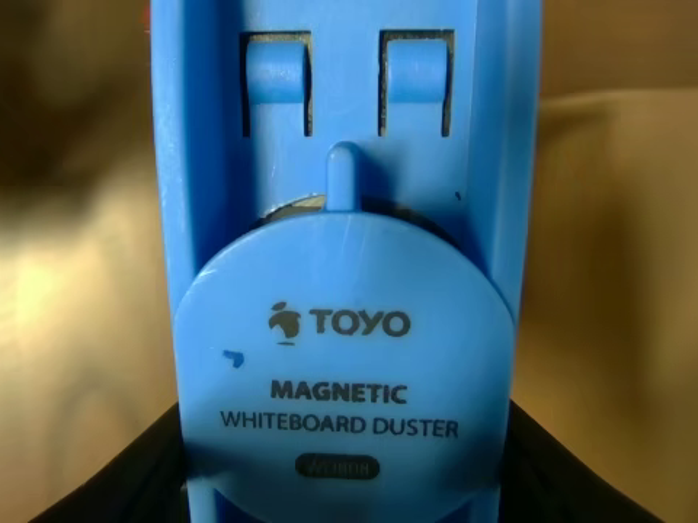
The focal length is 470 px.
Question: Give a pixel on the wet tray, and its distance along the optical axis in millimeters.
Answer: I'd need a view that shows the wet tray, and this one doesn't.

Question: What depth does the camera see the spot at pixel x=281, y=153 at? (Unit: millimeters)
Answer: It's roughly 75 millimeters from the lens.

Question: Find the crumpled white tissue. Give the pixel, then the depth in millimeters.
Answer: I can't see the crumpled white tissue here.

